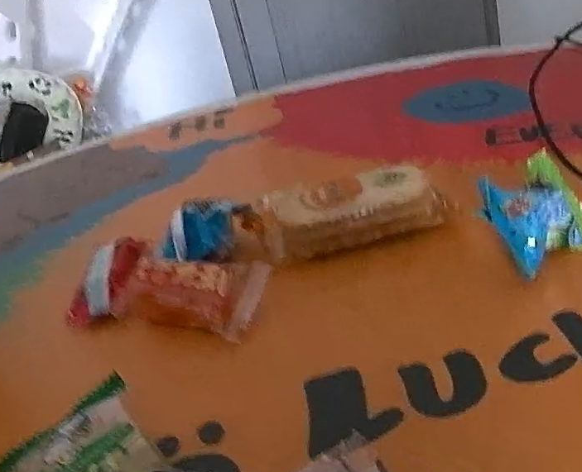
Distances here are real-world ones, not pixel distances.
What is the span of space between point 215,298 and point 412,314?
0.082 meters

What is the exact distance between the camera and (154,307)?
27.2 cm

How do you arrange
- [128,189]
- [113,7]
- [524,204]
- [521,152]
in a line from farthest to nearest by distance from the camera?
1. [113,7]
2. [128,189]
3. [521,152]
4. [524,204]

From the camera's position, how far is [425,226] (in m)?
0.300

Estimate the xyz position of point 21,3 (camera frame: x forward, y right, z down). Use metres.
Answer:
(1.665, -0.809, -0.734)

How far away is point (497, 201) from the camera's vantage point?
0.251m

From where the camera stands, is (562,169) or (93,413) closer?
(93,413)

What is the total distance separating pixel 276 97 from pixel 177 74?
4.855 feet

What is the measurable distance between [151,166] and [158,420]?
27.3cm

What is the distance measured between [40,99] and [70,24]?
34.7 centimetres

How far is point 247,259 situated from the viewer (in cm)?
30.2

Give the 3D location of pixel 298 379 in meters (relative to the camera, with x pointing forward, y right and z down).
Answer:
(0.229, 0.003, 0.054)

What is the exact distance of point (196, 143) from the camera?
1.585 feet

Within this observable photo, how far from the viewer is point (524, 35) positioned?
5.486 feet

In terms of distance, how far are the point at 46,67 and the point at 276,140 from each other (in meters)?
1.639

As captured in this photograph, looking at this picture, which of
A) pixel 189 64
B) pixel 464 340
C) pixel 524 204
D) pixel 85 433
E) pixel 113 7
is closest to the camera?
pixel 85 433

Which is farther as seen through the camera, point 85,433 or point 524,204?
point 524,204

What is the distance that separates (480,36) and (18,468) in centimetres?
201.5

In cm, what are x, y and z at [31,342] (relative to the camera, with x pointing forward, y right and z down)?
(29.7, -13.5, 5.1)

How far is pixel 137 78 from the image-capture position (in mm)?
1912

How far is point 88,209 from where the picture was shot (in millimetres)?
424

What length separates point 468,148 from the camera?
36.7cm

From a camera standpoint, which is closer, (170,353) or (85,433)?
(85,433)
